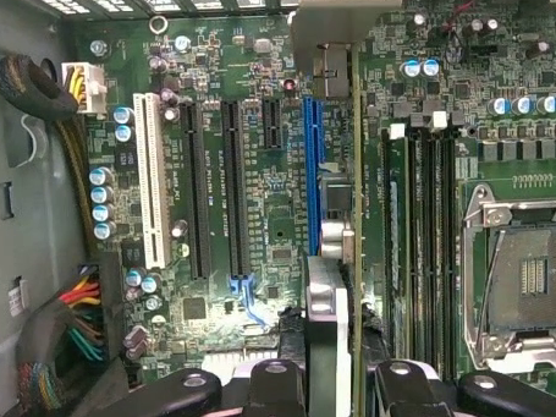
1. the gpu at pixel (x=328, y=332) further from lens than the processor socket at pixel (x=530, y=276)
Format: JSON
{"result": false}
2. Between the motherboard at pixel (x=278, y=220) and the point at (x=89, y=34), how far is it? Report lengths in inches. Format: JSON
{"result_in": 5.2}
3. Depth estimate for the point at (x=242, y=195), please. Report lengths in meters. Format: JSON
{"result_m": 0.247}
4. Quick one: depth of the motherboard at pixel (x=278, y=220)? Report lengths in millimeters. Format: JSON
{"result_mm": 253}
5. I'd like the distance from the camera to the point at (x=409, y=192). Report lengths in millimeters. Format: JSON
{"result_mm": 245}
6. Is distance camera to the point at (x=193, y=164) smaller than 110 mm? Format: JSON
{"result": false}
